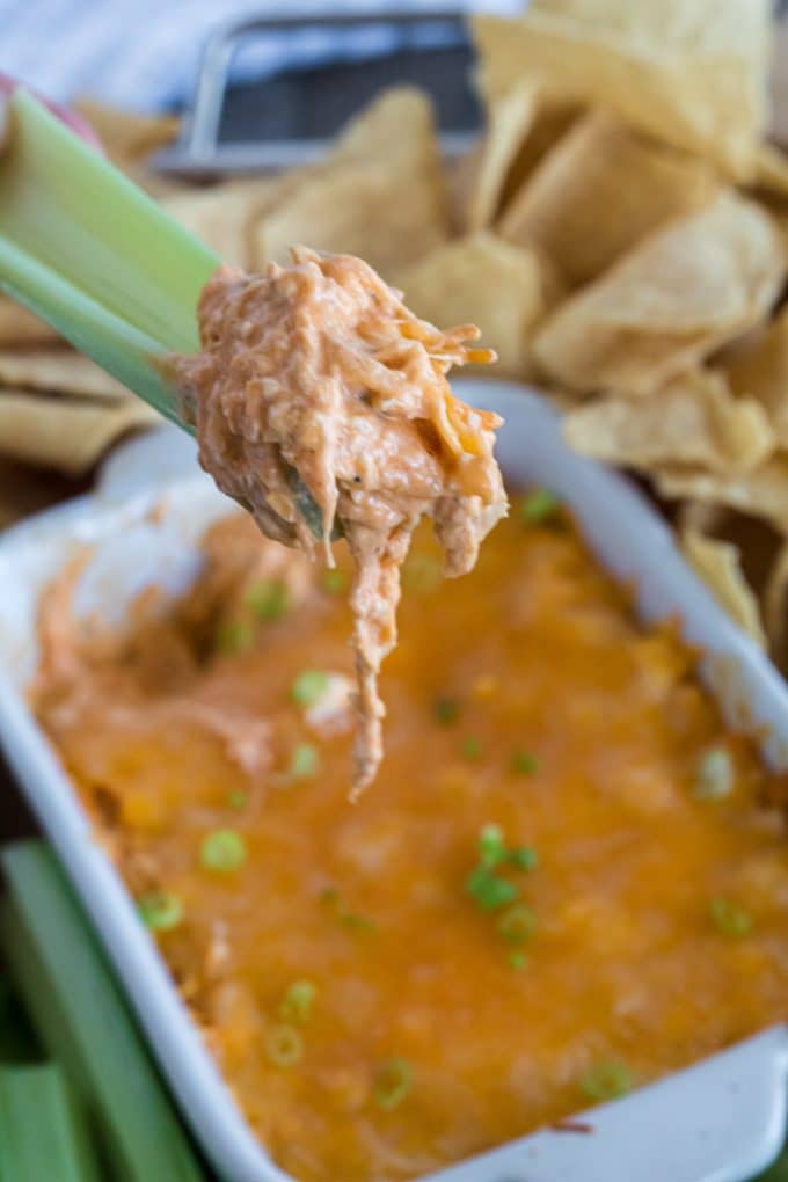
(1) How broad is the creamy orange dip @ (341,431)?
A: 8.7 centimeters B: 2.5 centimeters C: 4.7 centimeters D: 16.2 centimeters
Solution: C
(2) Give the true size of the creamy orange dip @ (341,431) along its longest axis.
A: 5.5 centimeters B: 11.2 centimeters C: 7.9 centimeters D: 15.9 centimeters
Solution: C
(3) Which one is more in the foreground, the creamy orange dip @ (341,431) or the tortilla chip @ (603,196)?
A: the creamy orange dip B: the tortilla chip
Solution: A
